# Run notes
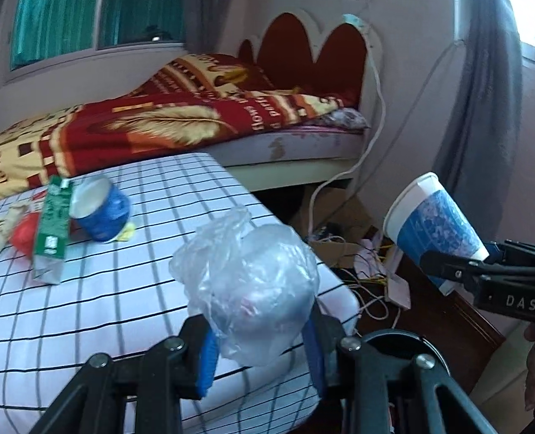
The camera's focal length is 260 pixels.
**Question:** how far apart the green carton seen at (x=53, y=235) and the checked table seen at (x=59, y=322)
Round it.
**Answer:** About 9 centimeters.

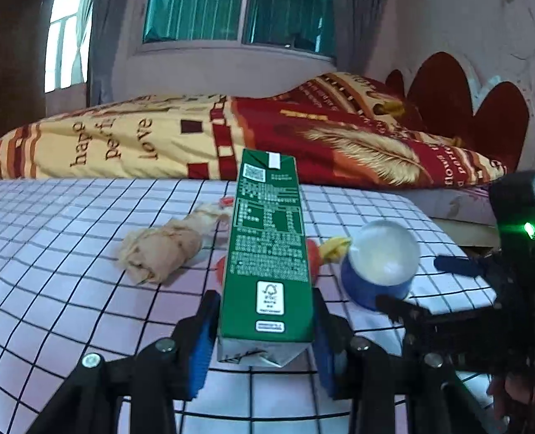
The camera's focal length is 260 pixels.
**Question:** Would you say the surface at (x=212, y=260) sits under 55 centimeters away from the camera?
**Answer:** Yes.

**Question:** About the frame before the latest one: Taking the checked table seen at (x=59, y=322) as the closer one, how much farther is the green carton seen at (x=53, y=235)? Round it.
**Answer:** About 3 centimeters.

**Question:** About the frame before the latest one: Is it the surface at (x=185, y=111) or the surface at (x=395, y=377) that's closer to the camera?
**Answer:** The surface at (x=395, y=377).

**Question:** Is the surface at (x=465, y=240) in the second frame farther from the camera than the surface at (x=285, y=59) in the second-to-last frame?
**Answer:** No.

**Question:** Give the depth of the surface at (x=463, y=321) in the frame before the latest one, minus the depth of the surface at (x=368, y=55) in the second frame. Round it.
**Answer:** -95 centimeters.

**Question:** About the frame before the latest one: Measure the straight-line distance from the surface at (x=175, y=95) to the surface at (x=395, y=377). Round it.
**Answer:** About 116 centimeters.

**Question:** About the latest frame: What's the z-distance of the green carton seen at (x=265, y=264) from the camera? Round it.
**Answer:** About 11 centimeters.

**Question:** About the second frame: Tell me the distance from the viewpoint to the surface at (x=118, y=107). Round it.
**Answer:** About 89 centimeters.

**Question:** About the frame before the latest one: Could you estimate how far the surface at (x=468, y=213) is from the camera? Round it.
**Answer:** About 54 centimeters.

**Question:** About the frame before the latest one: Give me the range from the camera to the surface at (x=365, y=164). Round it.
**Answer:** About 106 centimeters.

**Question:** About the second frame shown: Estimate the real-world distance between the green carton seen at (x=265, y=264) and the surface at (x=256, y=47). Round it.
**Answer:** About 201 centimeters.

